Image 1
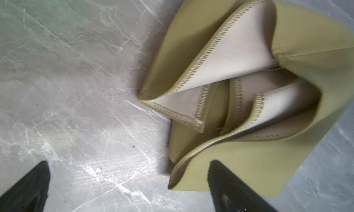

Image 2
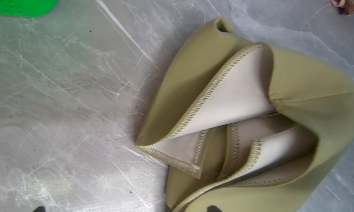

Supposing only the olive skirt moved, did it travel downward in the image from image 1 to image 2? Yes.
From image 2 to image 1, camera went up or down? Down.
